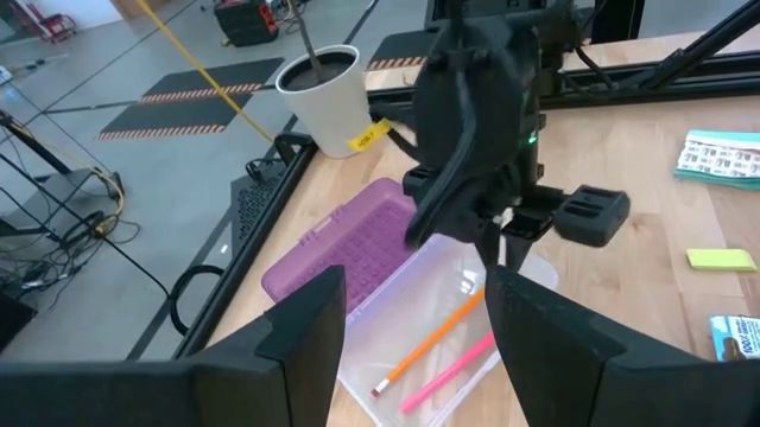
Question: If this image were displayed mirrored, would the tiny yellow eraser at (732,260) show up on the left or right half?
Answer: Left

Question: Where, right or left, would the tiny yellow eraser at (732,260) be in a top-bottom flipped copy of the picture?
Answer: Right

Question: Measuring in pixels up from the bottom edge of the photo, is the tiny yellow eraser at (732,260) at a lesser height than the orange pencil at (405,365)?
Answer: No

